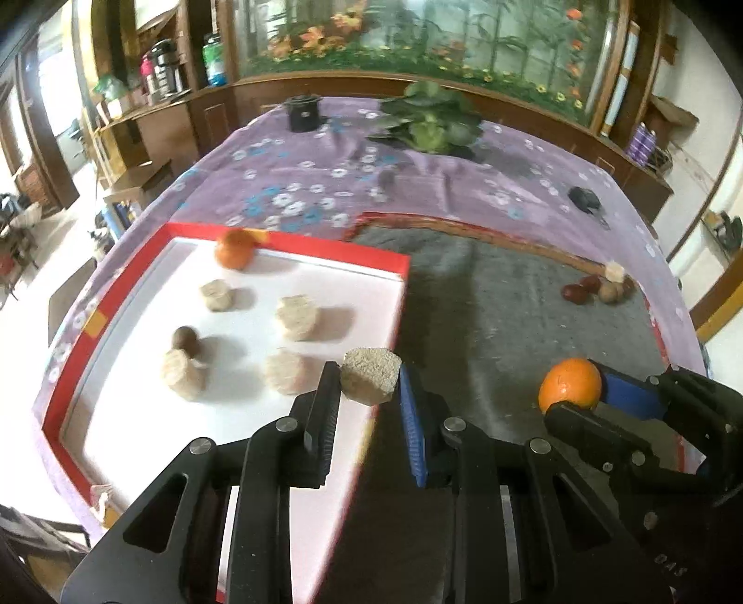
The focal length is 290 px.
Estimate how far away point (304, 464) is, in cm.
6.8
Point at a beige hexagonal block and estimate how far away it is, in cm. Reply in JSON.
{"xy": [370, 375], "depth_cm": 11.7}
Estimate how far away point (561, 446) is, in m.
0.16
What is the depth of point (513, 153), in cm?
44.8
